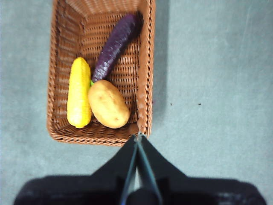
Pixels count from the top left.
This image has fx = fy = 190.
how far away is the purple eggplant at (115,44) from the yellow corn cob at (80,91)
107 mm
Please tell me the depth of the purple eggplant at (115,44) as seen from the camera.
Looks like 345 mm.
For a two-finger grasp, how wide is the purple eggplant at (115,44)?
I'd estimate 34 mm.
How long is the purple eggplant at (115,44), as best you can tell?
close to 157 mm
Please tell me the depth of the yellow corn cob at (80,91) as seen from the camera.
About 349 mm.
